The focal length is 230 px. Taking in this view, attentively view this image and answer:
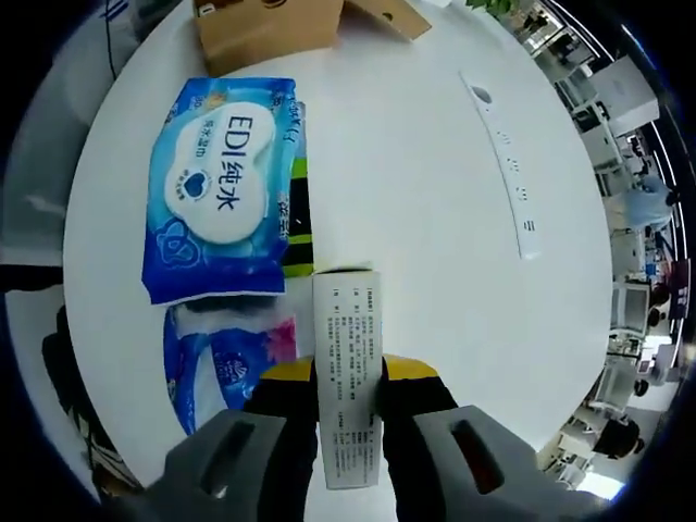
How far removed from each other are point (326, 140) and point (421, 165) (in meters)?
0.091

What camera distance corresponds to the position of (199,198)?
11.7 cm

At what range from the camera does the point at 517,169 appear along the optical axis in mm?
234

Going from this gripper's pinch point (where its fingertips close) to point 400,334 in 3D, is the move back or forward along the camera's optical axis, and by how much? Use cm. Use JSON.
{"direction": "forward", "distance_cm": 5.0}

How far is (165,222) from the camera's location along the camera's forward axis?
109 millimetres

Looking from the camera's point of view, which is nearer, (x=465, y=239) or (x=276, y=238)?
(x=276, y=238)

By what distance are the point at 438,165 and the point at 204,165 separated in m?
0.203

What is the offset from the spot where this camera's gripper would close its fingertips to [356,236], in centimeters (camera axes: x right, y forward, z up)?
(-0.6, 5.1, 7.1)

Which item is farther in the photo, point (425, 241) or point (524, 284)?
point (524, 284)

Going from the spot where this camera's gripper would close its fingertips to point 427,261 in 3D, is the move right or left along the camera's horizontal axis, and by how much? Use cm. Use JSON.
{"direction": "right", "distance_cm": 5.6}

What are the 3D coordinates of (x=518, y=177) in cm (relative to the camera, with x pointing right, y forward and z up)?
(22.6, 23.2, 10.6)

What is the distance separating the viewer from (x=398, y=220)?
0.615 ft

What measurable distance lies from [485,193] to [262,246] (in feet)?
0.744

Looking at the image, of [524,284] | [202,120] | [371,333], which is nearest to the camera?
[371,333]

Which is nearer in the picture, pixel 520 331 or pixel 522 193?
pixel 520 331

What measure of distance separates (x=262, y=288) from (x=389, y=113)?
0.203 metres

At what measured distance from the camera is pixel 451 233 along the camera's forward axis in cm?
19.7

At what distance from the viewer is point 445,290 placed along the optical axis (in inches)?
7.47

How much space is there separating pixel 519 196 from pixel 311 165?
25.4cm

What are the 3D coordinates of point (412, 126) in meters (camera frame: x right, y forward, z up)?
(0.066, 0.203, 0.134)

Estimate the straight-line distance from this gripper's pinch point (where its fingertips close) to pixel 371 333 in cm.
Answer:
4.6

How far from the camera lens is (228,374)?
0.101 m

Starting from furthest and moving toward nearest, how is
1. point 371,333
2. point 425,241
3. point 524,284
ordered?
point 524,284 > point 425,241 > point 371,333

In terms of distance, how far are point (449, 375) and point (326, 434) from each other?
15.4 cm

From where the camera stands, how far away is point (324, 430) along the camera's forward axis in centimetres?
7.8

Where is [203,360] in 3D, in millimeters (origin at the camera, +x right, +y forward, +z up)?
(-79, 98, -57)

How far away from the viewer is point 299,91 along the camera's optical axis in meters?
0.183
